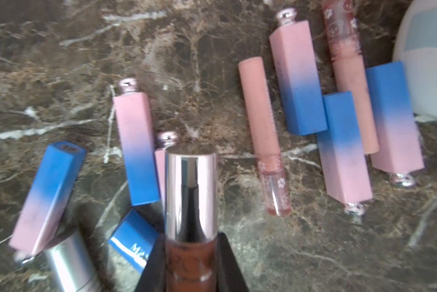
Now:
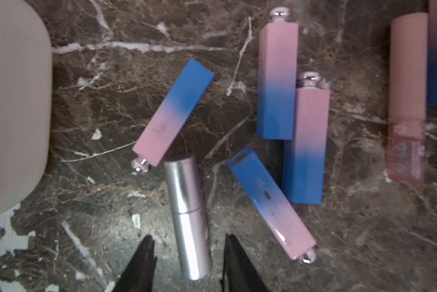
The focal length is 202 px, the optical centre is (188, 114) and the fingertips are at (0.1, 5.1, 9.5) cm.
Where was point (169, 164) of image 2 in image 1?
[48, 251]
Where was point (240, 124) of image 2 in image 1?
[122, 187]
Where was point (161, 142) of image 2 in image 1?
[34, 232]
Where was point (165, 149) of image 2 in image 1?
[38, 237]
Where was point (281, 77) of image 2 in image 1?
[136, 145]
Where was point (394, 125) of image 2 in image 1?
[257, 161]
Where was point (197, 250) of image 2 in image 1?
out of view
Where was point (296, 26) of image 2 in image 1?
[139, 95]
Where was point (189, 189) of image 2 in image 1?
[75, 268]
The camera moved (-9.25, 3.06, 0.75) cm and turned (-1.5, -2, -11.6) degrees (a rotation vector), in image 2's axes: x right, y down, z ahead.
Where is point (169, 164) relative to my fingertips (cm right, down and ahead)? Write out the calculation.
Match in image 1: (48, 251)
Lens distortion: small
Without the rotation = (48, 251) rotated by (1.5, 2, 11.6) degrees = (37, 211)
Shift in x = 37 - 169 = -132 px
Pixels from centre = 37 - 188 = -151 px
Depth = (focal length × move right - pixels from centre × move ahead) / shift = (202 × (-9.25) - (-151) × 0.75) / (-132) = (-1868.5 - (-113.25)) / (-132) = -1755.25 / (-132) = 13.3 cm
Right of the camera ≈ -1.3 cm
Down from the camera ≈ 3.1 cm
From the fingertips = (right, down, depth) - fingertips = (-1.3, 3.1, 13.3) - (0.1, 5.1, 9.5) = (-1.4, -2.0, 3.8) cm
Between the fingers? no
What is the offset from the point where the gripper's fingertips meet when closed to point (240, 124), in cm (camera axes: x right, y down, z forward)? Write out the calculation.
Match in image 1: (122, 187)
Lens distortion: small
Without the rotation = (122, 187) rotated by (1.5, 2, 11.6) degrees = (118, 167)
Shift in x = 118 - 240 = -122 px
Pixels from centre = 118 - 188 = -70 px
Depth = (focal length × move right - pixels from centre × move ahead) / shift = (202 × (-9.25) - (-70) × 0.75) / (-122) = (-1868.5 - (-52.5)) / (-122) = -1816 / (-122) = 14.9 cm
Right of the camera = (x - centre x) × depth / focal length = (240 - 188) × 14.9 / 202 = 3.8 cm
Down from the camera = (y - centre y) × depth / focal length = (124 - 114) × 14.9 / 202 = 0.7 cm
From the fingertips = (right, down, depth) - fingertips = (3.8, 0.7, 14.9) - (0.1, 5.1, 9.5) = (3.7, -4.4, 5.4) cm
Between the fingers? no
